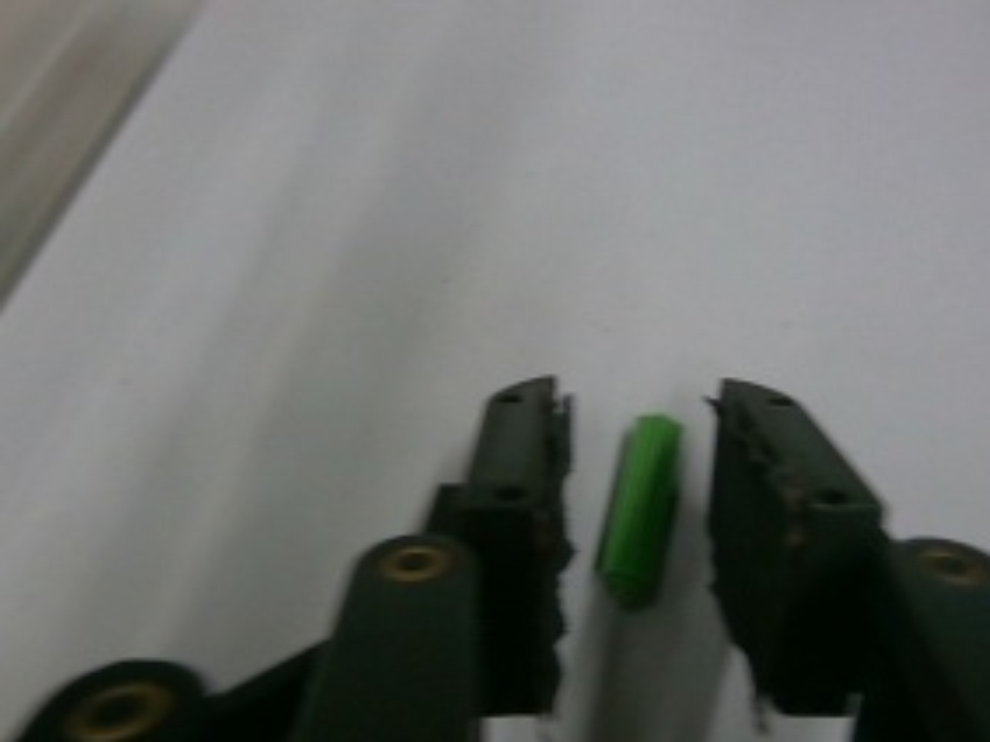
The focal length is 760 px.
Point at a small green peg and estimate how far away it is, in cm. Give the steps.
Location: (638, 509)
Endpoints: (622, 603), (662, 414)
Span in the image = √((662 − 622)² + (603 − 414)²) = 193 px
True span ≈ 2.8 cm
Distance = focal length × true span / span in the image = 760 × 2.8 / 193 = 11.0 cm
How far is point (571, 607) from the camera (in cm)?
10.6
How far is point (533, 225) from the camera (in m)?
0.130
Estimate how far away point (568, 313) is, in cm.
12.4
